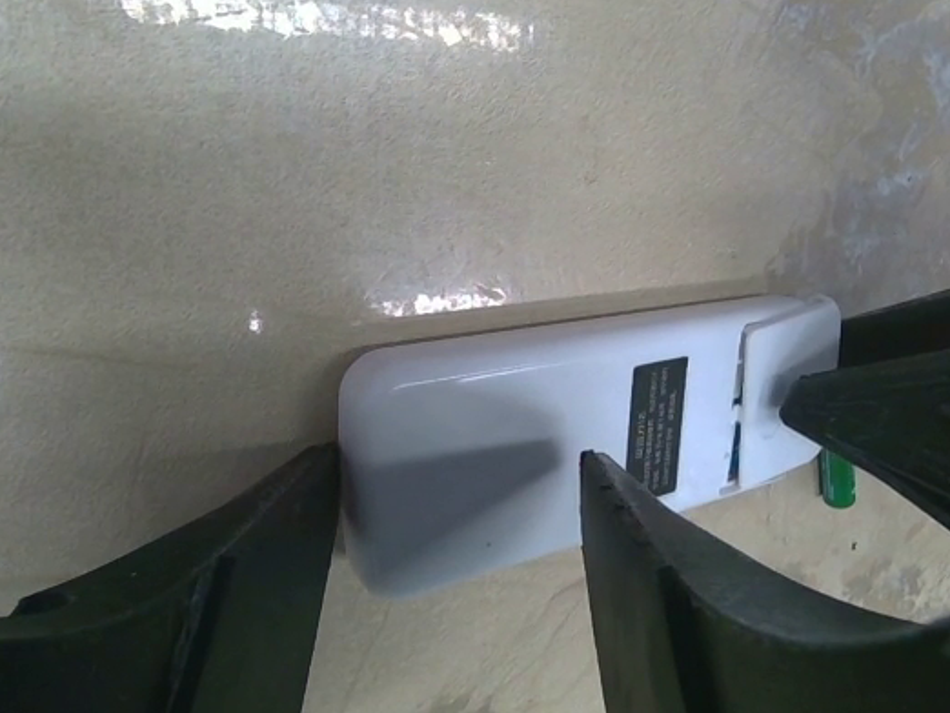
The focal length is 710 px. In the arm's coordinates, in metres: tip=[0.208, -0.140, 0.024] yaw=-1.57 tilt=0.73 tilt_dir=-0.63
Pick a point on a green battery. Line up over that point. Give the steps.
Green battery: at (841, 493)
Going straight down, the gripper lands at: (456, 460)
Offset right in the picture ≈ 0.148 m
Offset up in the picture ≈ -0.048 m
Picture right, in the arm's axes = (cos(yaw), sin(yaw)) = (cos(-1.57), sin(-1.57)) = (0.001, -1.000)
Picture up, in the arm's axes = (-sin(yaw), cos(yaw)) = (1.000, 0.001)
Move = offset right · picture right + offset up · picture up = 0.148 · (0.001, -1.000) + (-0.048) · (1.000, 0.001) = (-0.048, -0.148) m
New position = tip + move = (0.208, -0.140) + (-0.048, -0.148) = (0.160, -0.288) m
Length of the move = √((-0.048)² + (-0.148)²) = 0.156 m
Lined up to begin with (within 0.02 m)? 0.156 ≥ 0.02, so no
